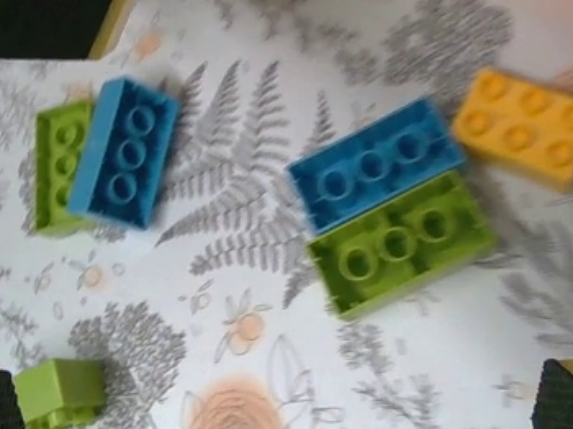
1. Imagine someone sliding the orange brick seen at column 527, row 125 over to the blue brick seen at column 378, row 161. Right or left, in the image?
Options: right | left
left
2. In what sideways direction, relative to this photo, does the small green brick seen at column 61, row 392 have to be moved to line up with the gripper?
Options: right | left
right
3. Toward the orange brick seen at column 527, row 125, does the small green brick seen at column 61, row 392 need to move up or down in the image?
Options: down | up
up
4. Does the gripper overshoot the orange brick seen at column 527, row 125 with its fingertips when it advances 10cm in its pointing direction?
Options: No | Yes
No
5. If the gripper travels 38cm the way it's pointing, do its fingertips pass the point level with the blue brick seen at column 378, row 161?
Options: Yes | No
Yes
